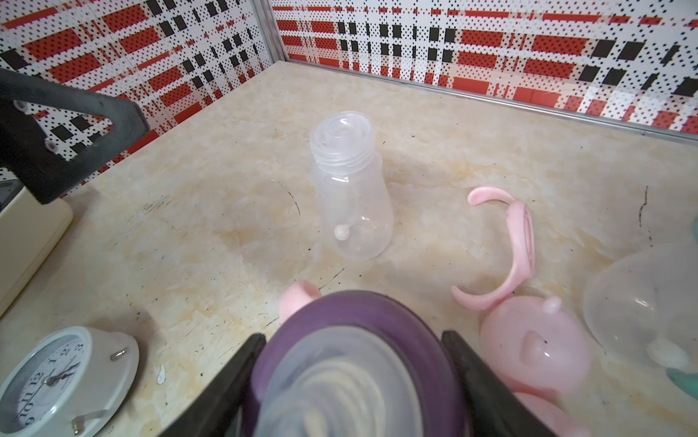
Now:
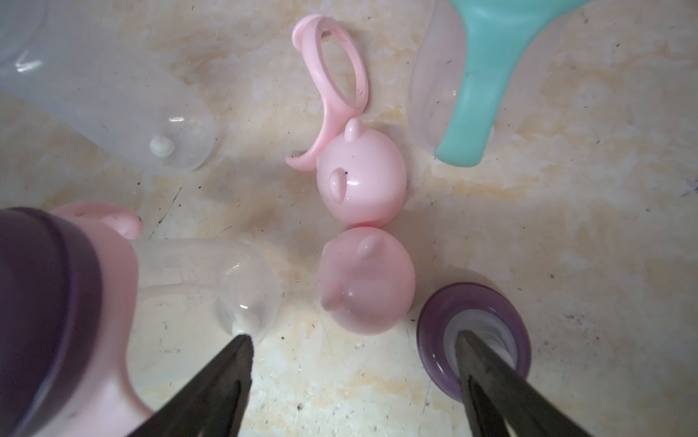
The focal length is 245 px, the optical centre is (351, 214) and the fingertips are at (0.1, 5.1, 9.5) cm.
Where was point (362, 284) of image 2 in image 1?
out of view
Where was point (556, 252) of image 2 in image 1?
out of view
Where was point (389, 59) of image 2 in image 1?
[553, 241]
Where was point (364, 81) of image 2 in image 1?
[534, 252]
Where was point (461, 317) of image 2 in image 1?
out of view
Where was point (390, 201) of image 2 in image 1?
[579, 387]
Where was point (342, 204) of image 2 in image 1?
[529, 366]
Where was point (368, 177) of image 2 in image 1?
[565, 355]
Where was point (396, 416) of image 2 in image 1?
out of view
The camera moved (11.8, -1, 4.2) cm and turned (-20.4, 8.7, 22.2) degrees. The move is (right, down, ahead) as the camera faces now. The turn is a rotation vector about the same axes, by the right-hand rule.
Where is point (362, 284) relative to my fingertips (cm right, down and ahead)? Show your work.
Match in image 1: out of view, so can't triangulate
Depth by eye ≈ 14.0 cm
Right of the camera ≈ 0.6 cm
Down from the camera ≈ 3.7 cm
Offset = (right, down, depth) − fingertips = (0.6, 3.7, 14.0) − (0.1, 5.1, 9.5) = (0.5, -1.4, 4.5) cm
Between the fingers? no
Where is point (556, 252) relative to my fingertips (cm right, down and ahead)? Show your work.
Match in image 1: out of view, so can't triangulate
Depth by eye ≈ 16.8 cm
Right of the camera ≈ 14.1 cm
Down from the camera ≈ 2.4 cm
Offset = (right, down, depth) − fingertips = (14.1, 2.4, 16.8) − (0.1, 5.1, 9.5) = (14.0, -2.7, 7.3) cm
Between the fingers? no
